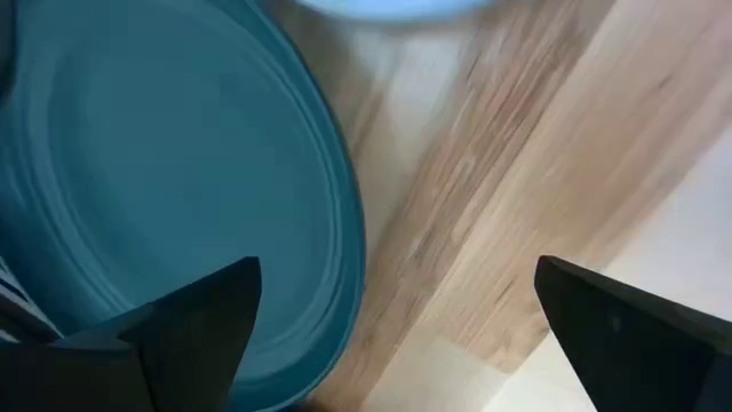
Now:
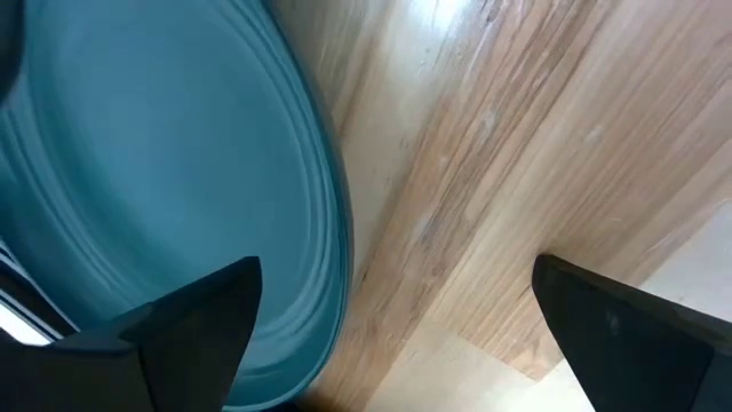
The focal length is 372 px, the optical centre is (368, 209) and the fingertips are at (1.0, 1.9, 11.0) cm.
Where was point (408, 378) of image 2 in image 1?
[399, 378]
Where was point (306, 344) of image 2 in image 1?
[314, 351]
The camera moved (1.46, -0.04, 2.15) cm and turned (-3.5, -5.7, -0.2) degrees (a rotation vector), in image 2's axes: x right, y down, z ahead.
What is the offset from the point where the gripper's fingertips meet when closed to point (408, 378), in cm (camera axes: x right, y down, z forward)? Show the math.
In image 1: (399, 378)
Lens distortion: small
Corrected for the turn = (399, 378) rotated by (3.5, 5.7, 0.2) degrees = (435, 353)
Parallax in x = 435 - 408 = 27 px
Pixels from centre = 435 - 368 = 67 px
Depth = (focal length × move right - pixels from centre × move ahead) / parallax = (372 × 1.46 - 67 × 2.15) / 27 = (543.12 - 144.05) / 27 = 399.07 / 27 = 14.8 cm
Right of the camera = (x - centre x) × depth / focal length = (408 - 368) × 14.8 / 372 = 1.6 cm
Down from the camera = (y - centre y) × depth / focal length = (378 - 209) × 14.8 / 372 = 6.7 cm
From the fingertips = (right, down, depth) - fingertips = (1.6, 6.7, 14.8) - (1.0, 1.9, 11.0) = (0.6, 4.8, 3.8) cm
Between the fingers? no
